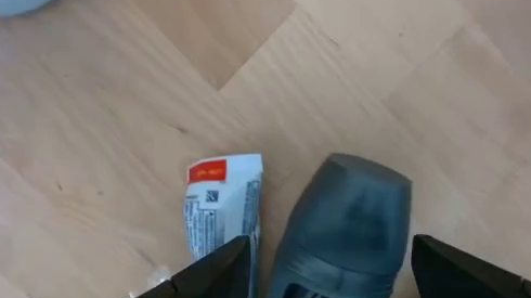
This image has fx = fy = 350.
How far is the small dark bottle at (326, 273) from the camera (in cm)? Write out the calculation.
Physical size ≈ 4.2 cm
Edge pixels: (276, 256), (389, 296)
Size in pixels = √((389 - 276)² + (296 - 256)²) = 120 px
Depth = focal length × physical size / size in pixels = 350 × 4.2 / 120 = 12.2 cm
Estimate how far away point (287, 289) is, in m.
0.120
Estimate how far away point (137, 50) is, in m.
0.141
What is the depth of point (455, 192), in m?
0.145
